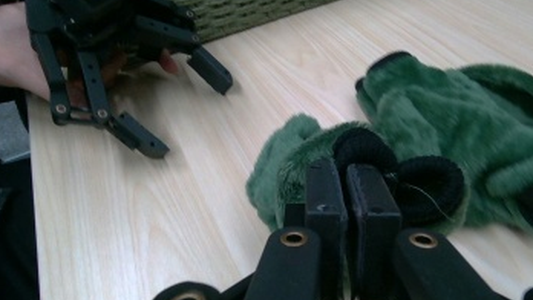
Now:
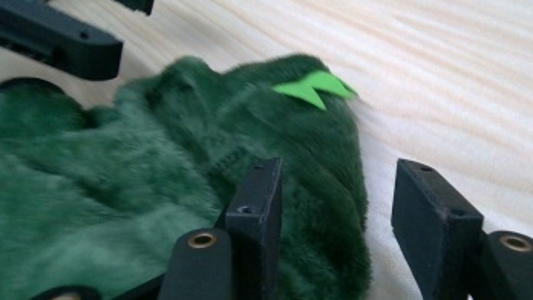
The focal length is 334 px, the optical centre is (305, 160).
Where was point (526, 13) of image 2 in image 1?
out of view
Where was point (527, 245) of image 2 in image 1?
on the gripper
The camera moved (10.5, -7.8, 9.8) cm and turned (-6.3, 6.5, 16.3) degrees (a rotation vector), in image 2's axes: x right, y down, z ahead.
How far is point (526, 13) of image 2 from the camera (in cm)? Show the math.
Match in image 1: out of view, so can't triangulate
Depth ≈ 18.8 cm
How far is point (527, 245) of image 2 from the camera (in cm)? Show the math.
Match in image 1: it moves with the camera, so can't triangulate
Depth ≈ 6.5 cm
